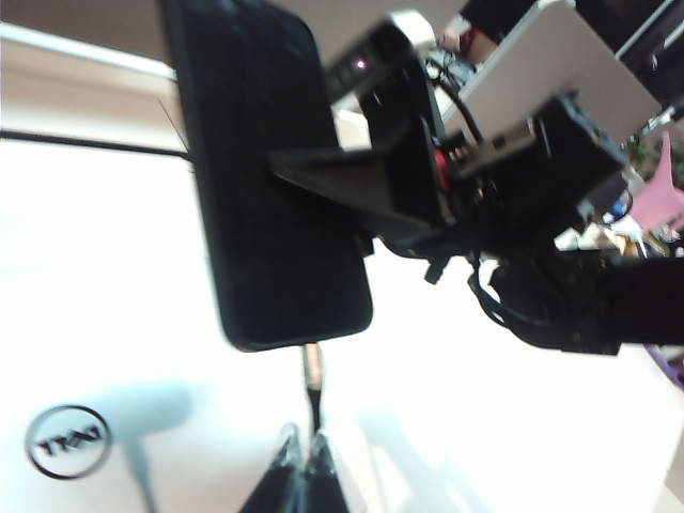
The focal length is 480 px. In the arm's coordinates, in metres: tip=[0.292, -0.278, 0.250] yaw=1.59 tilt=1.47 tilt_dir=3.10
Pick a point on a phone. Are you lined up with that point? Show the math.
Phone: at (267, 171)
Spot straight below the gripper: below the picture
Gap right in the picture ≈ -0.021 m
Gap up in the picture ≈ 0.134 m
Picture right, in the arm's axes = (cos(yaw), sin(yaw)) = (cos(1.59), sin(1.59)) = (-0.019, 1.000)
Picture up, in the arm's axes = (-sin(yaw), cos(yaw)) = (-1.000, -0.019)
Move = gap right × picture right + gap up × picture up = -0.021 × (-0.019, 1.000) + 0.134 × (-1.000, -0.019) = (-0.134, -0.024) m
Target = tip + move = (0.292, -0.278) + (-0.134, -0.024) = (0.158, -0.302) m
Length of the move = √((-0.134)² + (-0.024)²) = 0.136 m
Lined up (within 0.02 m)? 0.136 ≥ 0.02, so no
